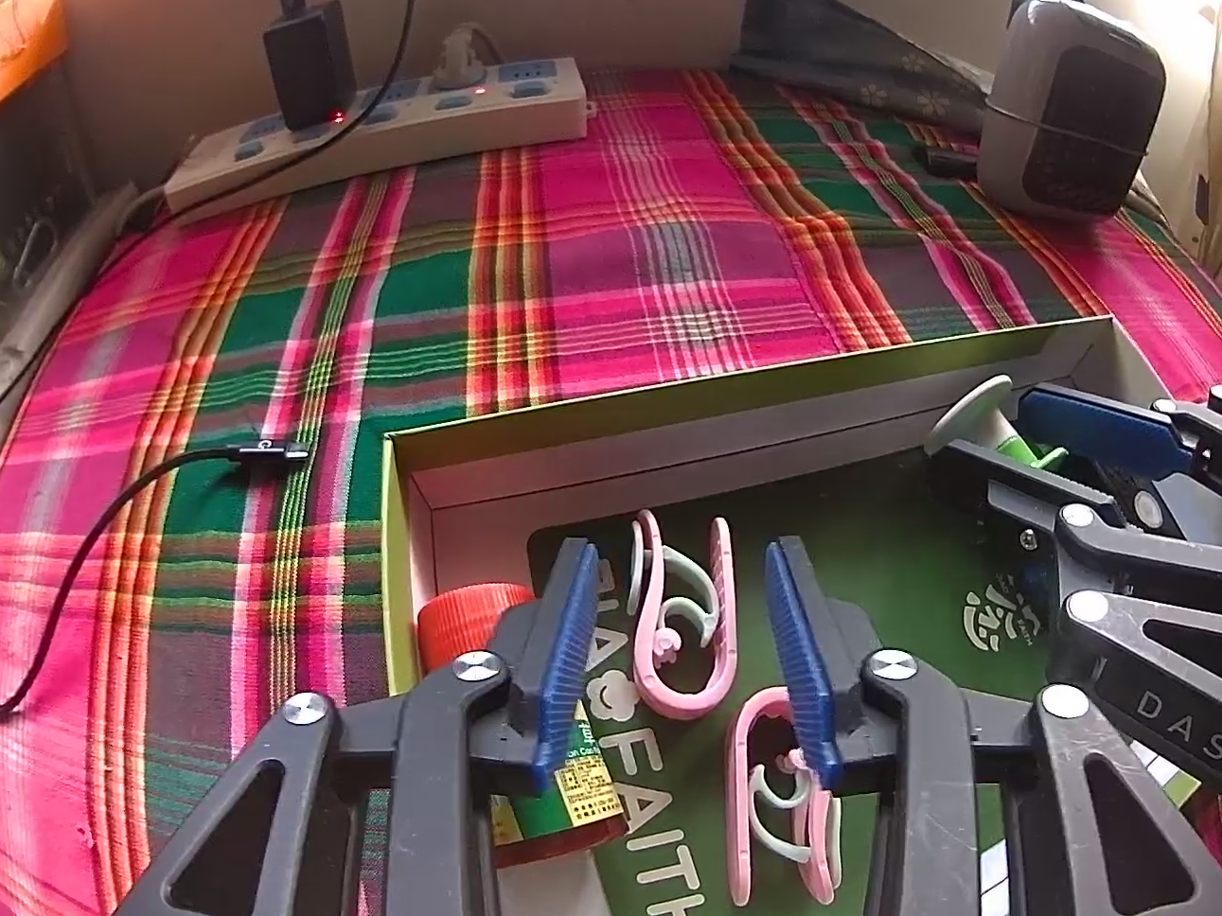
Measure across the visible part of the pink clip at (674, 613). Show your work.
True span ≈ 2.1 cm
Opposite edges: (639, 615), (735, 612)
Apparent span = √((735 − 639)² + (615 − 612)²) = 96 px
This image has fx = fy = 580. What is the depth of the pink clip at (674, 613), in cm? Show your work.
Distance = focal length × true span ÷ apparent span = 580 × 2.1 ÷ 96 = 12.7 cm
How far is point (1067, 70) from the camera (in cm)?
21.0
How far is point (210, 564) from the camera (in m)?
0.129
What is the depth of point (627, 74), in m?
0.356
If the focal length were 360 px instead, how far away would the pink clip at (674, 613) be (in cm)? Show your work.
Distance = focal length × true span ÷ apparent span = 360 × 2.1 ÷ 96 = 7.9 cm
